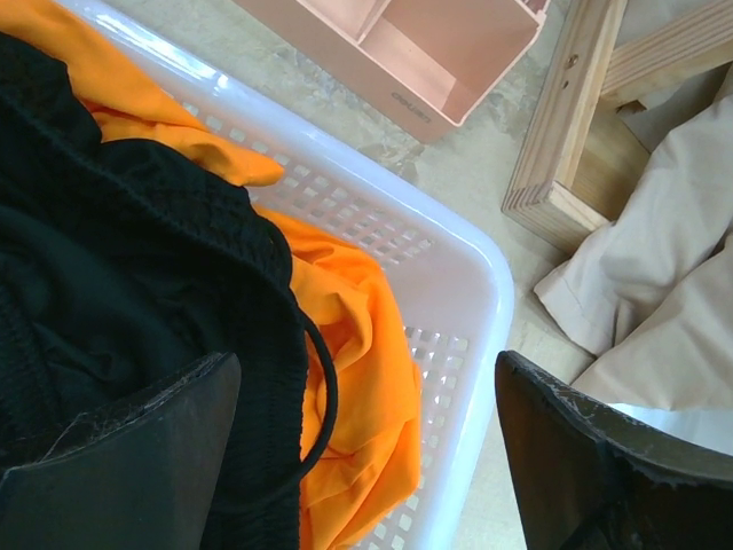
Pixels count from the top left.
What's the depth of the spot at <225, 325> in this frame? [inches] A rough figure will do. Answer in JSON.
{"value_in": 8}
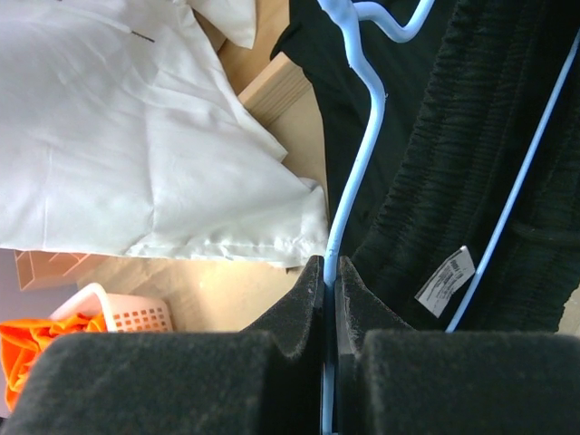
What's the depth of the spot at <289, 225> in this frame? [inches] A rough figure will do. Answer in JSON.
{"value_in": 15}
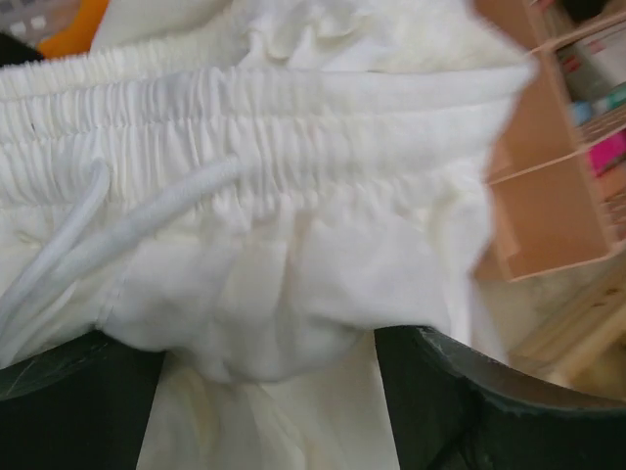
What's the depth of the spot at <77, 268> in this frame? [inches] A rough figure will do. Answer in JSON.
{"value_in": 4}
